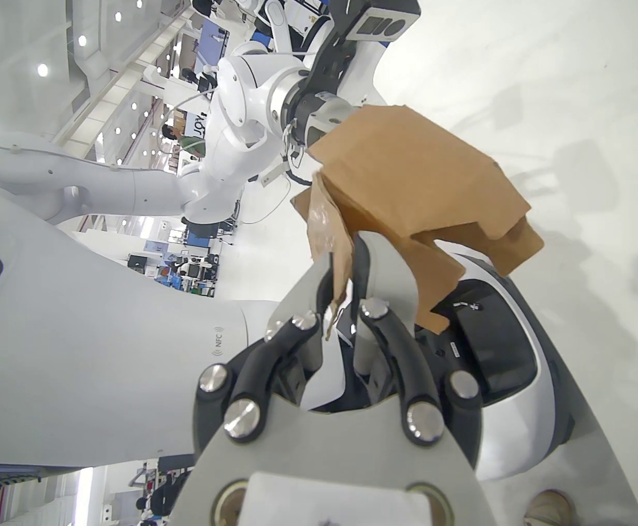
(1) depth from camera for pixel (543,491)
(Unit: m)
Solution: Its depth is about 0.574 metres.
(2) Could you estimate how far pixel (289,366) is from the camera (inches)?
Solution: Somewhere near 3.1 inches.
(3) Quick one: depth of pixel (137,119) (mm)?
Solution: It's roughly 5338 millimetres from the lens.
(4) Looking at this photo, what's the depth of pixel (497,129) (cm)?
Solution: Around 29.0 centimetres.
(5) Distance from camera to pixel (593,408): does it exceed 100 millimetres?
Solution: Yes.
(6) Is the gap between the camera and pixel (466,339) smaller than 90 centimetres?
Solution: Yes.
